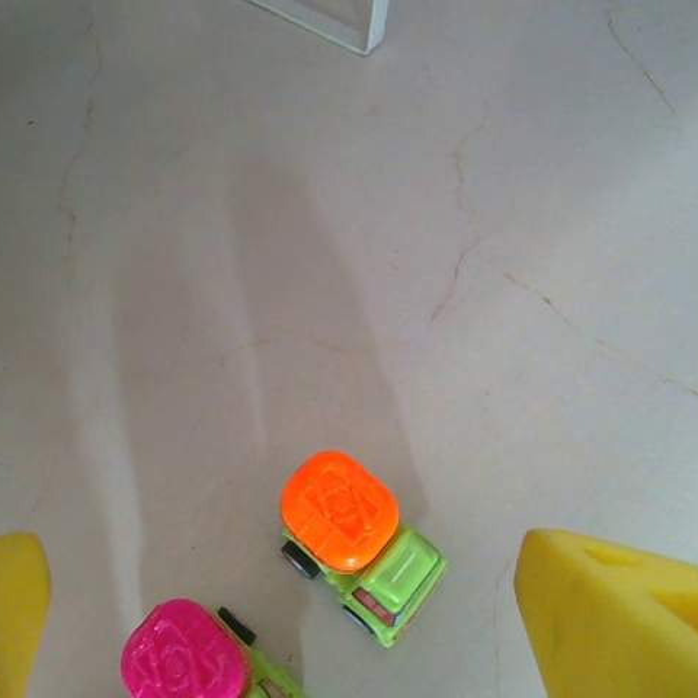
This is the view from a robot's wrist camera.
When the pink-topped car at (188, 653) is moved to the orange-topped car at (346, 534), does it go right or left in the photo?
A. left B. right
B
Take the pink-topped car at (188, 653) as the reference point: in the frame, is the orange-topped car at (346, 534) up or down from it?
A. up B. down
A
